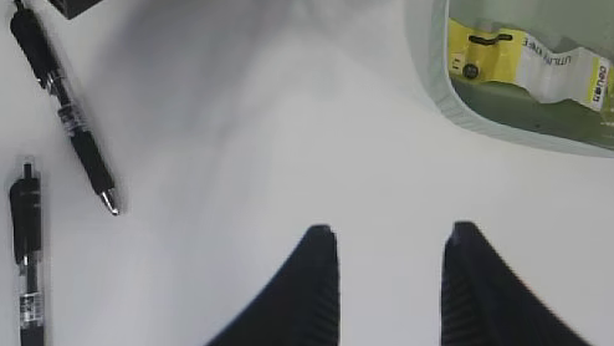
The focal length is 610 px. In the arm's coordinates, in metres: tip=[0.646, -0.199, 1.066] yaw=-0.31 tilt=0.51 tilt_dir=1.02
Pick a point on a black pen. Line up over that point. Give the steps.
Black pen: pixel (25, 25)
Spot straight below the gripper: (324, 179)
Offset right in the image ≈ -0.181 m
Offset up in the image ≈ 0.096 m
Image right, in the arm's axes = (cos(yaw), sin(yaw)) = (cos(-0.31), sin(-0.31)) = (0.952, -0.305)
Image up, in the arm's axes = (-sin(yaw), cos(yaw)) = (0.305, 0.952)
Move = offset right * image right + offset up * image up = -0.181 * (0.952, -0.305) + 0.096 * (0.305, 0.952) = (-0.143, 0.147) m
New position = tip + move = (0.646, -0.199) + (-0.143, 0.147) = (0.503, -0.052) m
Length of the move = sqrt((-0.143)^2 + 0.147^2) = 0.205 m
Lined up to begin with (within 0.02 m)? 0.205 >= 0.02, so no
